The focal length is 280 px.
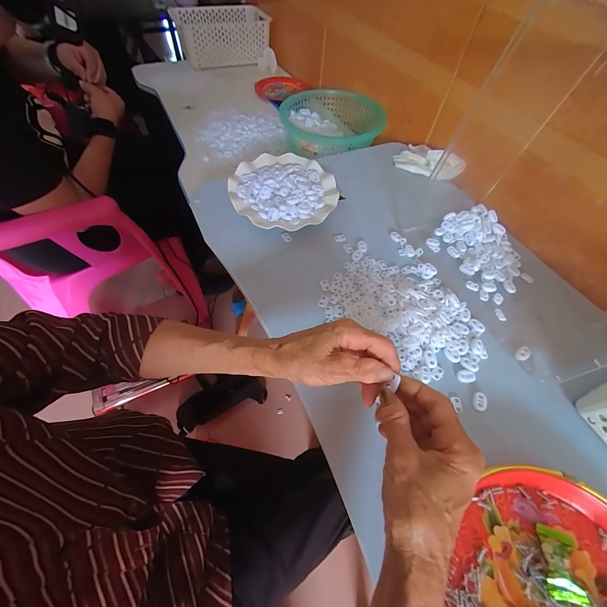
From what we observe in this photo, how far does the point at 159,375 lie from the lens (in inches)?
12.06

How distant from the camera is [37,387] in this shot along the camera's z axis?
25.1 centimetres

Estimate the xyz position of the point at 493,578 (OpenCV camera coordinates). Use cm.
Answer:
(16.7, 24.1, 24.6)

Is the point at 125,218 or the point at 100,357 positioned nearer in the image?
the point at 100,357

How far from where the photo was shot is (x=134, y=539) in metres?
0.27

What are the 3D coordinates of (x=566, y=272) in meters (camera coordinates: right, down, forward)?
(0.431, -0.051, 0.462)

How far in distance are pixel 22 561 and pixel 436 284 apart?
50.4 cm

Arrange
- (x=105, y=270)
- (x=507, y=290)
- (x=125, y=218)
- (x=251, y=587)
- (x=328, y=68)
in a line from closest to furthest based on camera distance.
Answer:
1. (x=251, y=587)
2. (x=507, y=290)
3. (x=125, y=218)
4. (x=105, y=270)
5. (x=328, y=68)

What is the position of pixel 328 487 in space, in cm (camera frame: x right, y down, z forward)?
(3.5, 26.1, 39.9)

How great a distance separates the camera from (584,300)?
0.42 metres

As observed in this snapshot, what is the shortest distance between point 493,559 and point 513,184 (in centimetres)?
49.3

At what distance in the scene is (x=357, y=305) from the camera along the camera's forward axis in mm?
390

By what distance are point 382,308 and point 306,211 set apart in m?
0.20

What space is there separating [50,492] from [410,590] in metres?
0.29

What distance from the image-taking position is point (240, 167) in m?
0.50

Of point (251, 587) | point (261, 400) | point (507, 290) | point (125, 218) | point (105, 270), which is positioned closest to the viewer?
point (251, 587)

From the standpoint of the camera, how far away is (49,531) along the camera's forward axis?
219 millimetres

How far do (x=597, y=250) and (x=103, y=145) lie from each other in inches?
39.64

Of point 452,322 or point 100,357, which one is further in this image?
point 452,322

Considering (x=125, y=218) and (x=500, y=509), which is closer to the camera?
(x=500, y=509)

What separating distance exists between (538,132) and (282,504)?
63.3 centimetres

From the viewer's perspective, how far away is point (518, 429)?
1.047 ft

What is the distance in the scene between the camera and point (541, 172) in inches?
16.45
